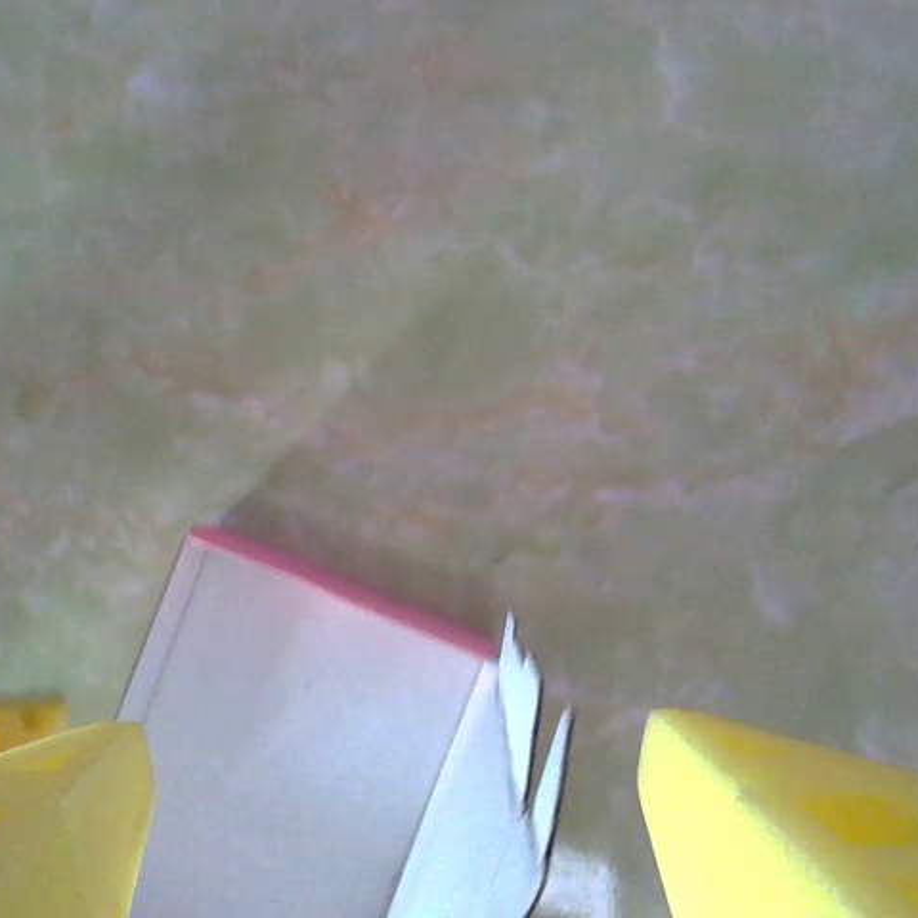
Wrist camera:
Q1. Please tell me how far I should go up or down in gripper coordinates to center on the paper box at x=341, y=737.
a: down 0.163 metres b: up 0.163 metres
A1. a

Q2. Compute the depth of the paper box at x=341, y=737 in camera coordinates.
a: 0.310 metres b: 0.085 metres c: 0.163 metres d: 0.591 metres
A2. a

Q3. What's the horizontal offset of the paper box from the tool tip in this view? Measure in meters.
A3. left 0.019 metres

